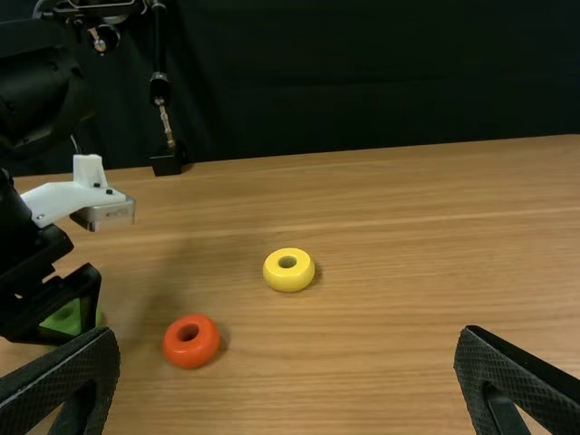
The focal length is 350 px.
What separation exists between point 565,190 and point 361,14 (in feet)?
1.341

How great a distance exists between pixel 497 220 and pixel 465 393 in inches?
14.19

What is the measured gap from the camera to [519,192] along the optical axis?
43.8 centimetres

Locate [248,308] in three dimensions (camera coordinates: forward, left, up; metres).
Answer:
(0.316, 0.032, -0.080)

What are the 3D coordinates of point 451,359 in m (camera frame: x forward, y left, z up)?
(0.253, -0.121, -0.102)

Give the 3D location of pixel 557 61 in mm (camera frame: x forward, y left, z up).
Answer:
(604, -474, 275)

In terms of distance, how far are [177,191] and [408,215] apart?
1.090ft

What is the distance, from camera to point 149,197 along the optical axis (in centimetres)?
52.7

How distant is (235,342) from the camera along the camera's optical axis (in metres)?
0.286

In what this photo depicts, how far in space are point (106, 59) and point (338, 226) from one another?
0.537m

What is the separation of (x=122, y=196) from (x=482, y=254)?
34.3 cm

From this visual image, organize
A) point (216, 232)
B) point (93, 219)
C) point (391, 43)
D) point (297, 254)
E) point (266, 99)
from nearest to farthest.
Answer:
1. point (93, 219)
2. point (297, 254)
3. point (216, 232)
4. point (391, 43)
5. point (266, 99)

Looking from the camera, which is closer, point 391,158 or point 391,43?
point 391,158

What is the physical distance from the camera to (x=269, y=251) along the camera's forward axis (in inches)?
15.14

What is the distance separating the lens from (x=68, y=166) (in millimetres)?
748

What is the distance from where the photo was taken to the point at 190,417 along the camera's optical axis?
0.235m

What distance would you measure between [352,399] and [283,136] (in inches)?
21.69

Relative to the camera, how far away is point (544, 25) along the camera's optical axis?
1.896ft

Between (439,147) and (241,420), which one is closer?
(241,420)

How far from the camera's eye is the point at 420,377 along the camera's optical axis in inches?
9.59

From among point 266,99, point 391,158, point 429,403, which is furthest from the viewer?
point 266,99

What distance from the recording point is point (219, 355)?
27.6 centimetres

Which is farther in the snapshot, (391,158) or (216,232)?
(391,158)
